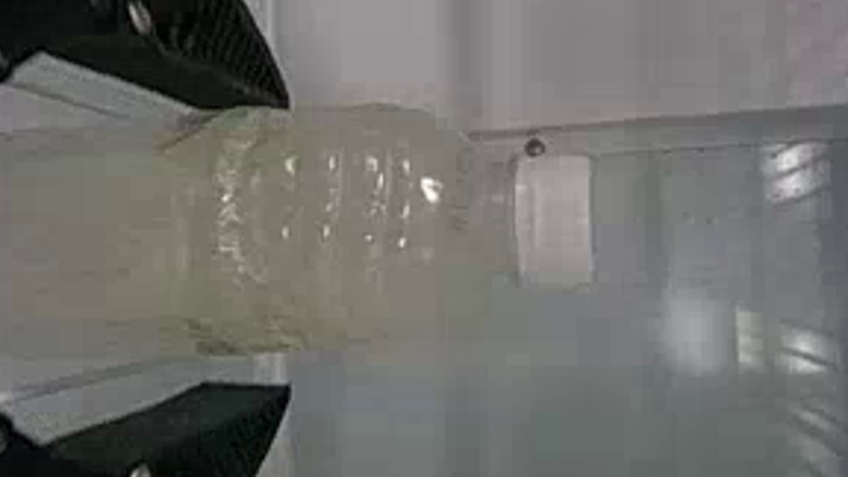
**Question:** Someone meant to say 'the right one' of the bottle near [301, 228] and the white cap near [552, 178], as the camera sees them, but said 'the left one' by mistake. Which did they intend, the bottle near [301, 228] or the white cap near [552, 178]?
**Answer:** the white cap

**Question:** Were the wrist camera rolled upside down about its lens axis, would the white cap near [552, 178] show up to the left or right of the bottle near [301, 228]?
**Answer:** left

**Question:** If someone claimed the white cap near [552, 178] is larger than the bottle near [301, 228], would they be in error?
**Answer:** yes

